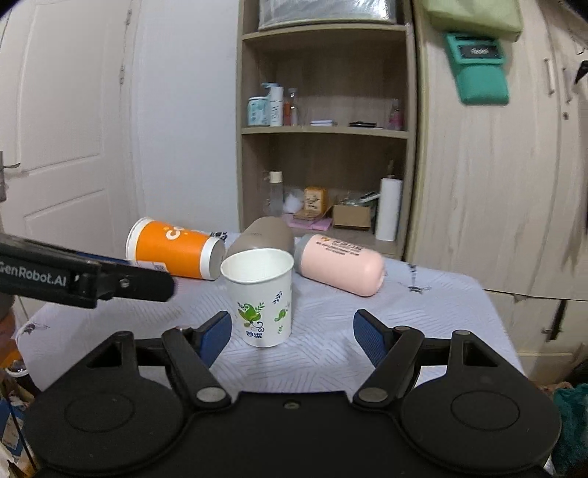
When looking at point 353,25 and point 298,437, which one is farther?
point 353,25

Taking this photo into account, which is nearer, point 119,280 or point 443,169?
point 119,280

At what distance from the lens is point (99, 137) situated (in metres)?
1.044

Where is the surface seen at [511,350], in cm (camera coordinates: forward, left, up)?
(22.7, -25.6, -11.2)

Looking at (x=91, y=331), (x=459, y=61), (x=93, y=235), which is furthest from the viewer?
(x=93, y=235)

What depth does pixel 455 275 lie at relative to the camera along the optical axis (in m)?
0.400

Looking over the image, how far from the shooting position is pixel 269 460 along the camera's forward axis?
0.039 meters

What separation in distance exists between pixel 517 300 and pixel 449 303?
0.502m

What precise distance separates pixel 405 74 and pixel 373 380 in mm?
814

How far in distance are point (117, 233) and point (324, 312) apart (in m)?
1.434

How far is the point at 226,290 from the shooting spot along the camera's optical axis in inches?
13.94

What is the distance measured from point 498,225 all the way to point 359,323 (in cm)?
64.1

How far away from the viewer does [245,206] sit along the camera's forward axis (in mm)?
850

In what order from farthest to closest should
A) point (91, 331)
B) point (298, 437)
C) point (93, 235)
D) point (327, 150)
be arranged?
point (93, 235), point (327, 150), point (91, 331), point (298, 437)

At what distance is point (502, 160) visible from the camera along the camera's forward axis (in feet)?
1.565

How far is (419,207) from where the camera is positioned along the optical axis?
0.603 m

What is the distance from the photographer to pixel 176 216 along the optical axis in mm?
1396

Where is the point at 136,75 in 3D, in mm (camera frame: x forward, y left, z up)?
(1114, 878, 1011)

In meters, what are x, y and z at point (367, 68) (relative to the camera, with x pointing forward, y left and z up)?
(0.781, -0.268, 0.657)

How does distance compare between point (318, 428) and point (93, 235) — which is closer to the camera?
point (318, 428)

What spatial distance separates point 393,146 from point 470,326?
75.9 centimetres

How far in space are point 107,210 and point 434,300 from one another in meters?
1.505

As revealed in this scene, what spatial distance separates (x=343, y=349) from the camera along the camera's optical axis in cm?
25.4
